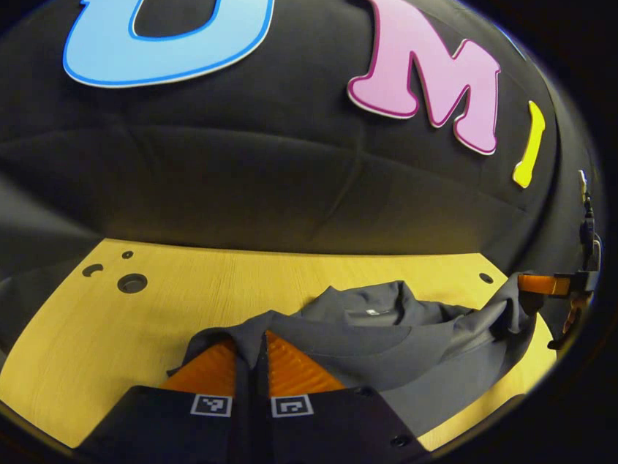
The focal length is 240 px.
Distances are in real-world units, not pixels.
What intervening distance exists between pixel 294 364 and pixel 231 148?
29.2cm

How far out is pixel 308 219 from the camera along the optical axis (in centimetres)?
40.7

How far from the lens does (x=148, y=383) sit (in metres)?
0.161

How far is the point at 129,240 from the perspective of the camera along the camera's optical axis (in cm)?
38.5

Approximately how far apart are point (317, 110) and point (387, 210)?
0.781 ft

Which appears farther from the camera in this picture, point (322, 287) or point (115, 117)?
point (322, 287)

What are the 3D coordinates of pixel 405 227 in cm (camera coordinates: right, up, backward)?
(19.9, 0.9, -45.1)

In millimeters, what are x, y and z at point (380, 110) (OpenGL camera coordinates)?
(112, 188, -280)

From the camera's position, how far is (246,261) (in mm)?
423

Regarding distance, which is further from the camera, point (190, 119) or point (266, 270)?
point (266, 270)

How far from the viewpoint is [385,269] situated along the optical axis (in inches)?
18.95

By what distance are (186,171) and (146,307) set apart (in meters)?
0.239

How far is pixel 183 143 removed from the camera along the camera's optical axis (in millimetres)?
260

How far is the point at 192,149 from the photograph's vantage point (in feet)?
0.887

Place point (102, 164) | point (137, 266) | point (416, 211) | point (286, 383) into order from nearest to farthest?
point (286, 383)
point (102, 164)
point (137, 266)
point (416, 211)

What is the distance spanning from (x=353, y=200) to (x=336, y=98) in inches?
7.51

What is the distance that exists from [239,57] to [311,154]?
0.179m

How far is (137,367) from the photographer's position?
0.174 meters

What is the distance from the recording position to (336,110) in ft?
0.901

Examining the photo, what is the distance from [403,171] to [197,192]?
1.104ft

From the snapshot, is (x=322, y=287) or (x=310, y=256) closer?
(x=322, y=287)

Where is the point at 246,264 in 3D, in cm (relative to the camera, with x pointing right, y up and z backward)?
(-11.3, -6.9, -41.6)

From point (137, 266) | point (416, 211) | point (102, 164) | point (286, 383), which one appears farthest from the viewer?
point (416, 211)
